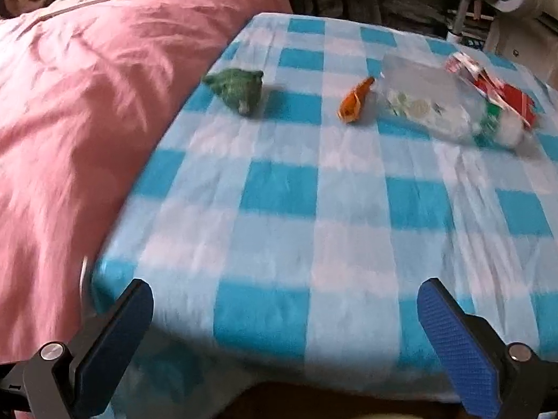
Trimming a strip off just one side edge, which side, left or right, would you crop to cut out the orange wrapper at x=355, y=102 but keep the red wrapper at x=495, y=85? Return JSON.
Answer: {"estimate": "left"}
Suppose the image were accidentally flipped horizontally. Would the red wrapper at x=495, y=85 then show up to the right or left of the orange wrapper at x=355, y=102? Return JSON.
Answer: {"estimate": "left"}
